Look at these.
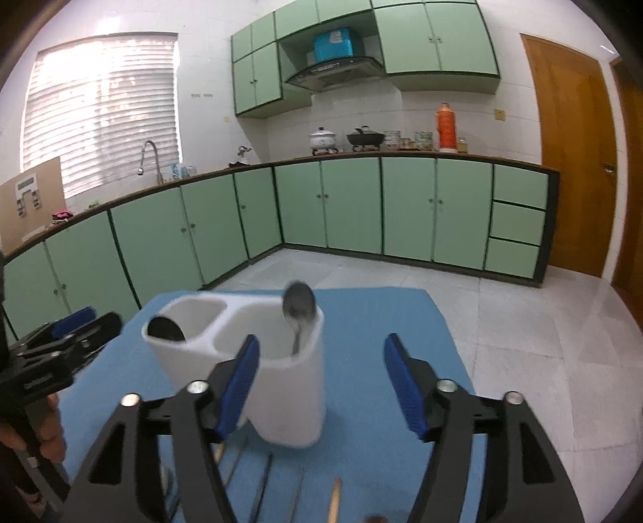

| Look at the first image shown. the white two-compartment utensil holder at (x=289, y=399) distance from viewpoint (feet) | 0.5 |
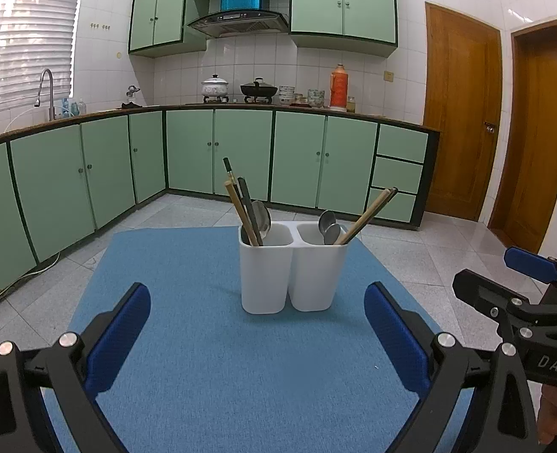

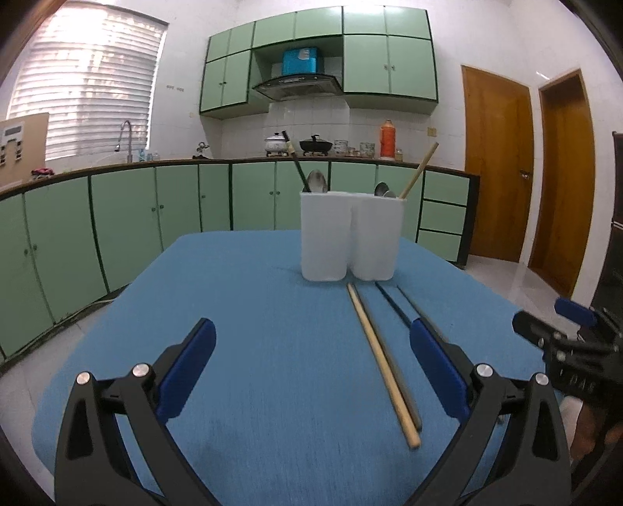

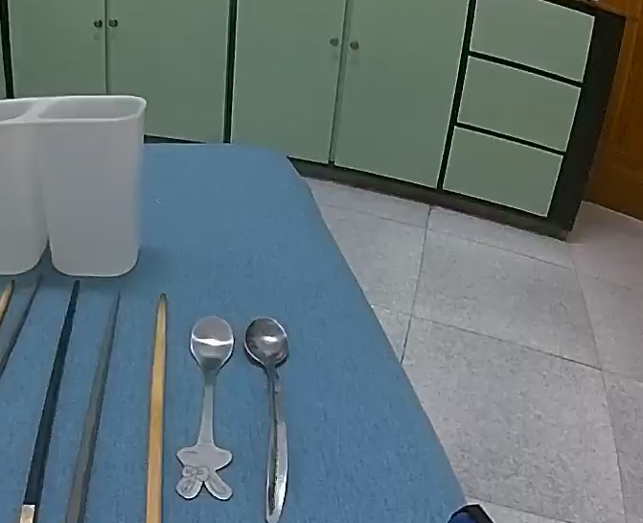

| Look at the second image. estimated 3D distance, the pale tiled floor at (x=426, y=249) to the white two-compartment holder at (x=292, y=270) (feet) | 5.3 |
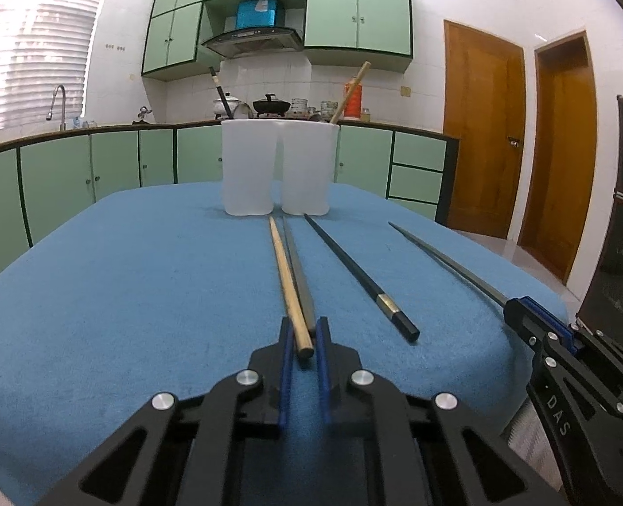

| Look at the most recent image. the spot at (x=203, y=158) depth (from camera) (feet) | 6.3 |
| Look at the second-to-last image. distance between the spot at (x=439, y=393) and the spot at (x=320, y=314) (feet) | 2.7 |
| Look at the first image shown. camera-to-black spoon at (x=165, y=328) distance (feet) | 0.6 |
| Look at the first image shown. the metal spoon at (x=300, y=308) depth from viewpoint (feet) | 0.6 |
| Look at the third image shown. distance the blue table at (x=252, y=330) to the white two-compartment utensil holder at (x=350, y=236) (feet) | 0.6 |
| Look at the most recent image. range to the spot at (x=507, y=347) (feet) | 0.4 |
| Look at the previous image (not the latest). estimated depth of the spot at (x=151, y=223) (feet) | 1.6 |
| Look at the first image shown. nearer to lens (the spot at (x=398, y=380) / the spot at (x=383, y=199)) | spot at (x=398, y=380) |
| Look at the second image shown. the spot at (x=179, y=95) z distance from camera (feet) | 7.6 |
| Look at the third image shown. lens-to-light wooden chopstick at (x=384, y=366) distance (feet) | 0.6 |
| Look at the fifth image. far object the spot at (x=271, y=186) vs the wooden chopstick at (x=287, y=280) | spot at (x=271, y=186) |
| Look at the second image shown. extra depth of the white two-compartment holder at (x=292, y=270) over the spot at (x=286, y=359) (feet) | 0.2 |
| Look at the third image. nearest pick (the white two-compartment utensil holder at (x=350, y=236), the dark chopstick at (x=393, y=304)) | dark chopstick |
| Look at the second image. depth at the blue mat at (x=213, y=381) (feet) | 0.9 |
